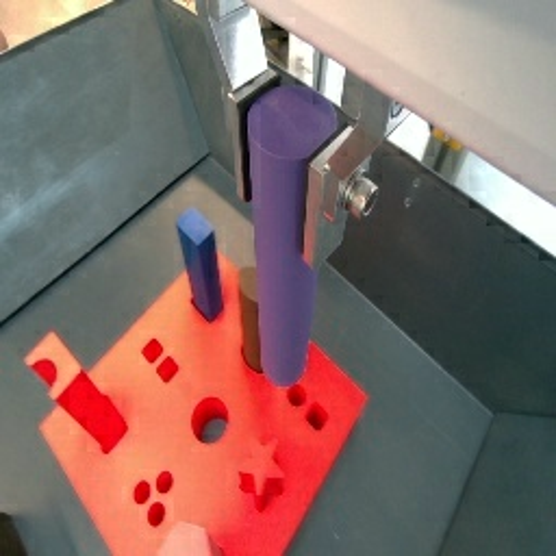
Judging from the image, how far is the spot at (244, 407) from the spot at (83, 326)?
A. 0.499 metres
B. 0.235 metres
B. 0.235 metres
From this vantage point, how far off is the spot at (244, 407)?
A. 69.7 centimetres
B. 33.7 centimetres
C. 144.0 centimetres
B. 33.7 centimetres
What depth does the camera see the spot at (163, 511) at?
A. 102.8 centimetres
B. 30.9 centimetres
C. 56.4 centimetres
B. 30.9 centimetres
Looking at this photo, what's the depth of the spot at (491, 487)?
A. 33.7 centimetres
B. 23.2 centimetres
A. 33.7 centimetres
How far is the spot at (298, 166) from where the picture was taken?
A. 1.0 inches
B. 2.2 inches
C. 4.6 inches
C. 4.6 inches
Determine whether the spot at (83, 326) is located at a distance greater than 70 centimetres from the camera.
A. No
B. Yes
A. No
